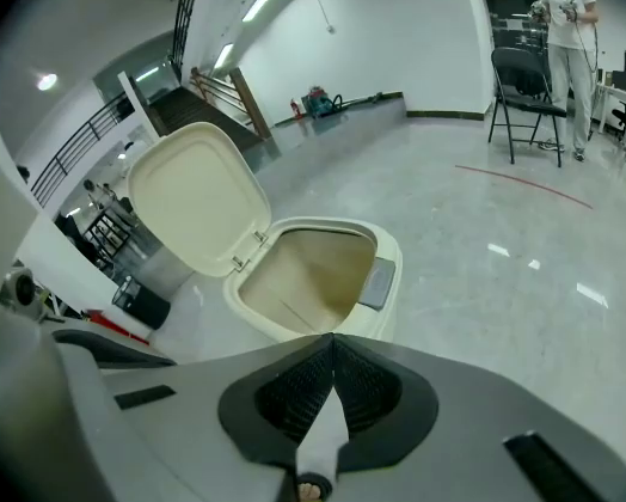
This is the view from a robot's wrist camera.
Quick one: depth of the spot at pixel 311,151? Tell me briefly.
139.1 cm or so.
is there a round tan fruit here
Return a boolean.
False
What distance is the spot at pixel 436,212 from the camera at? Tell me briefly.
About 70.3 cm.
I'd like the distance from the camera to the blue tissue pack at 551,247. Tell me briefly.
I can't tell, because I don't see any blue tissue pack.
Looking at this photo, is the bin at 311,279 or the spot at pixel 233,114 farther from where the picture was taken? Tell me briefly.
The spot at pixel 233,114.
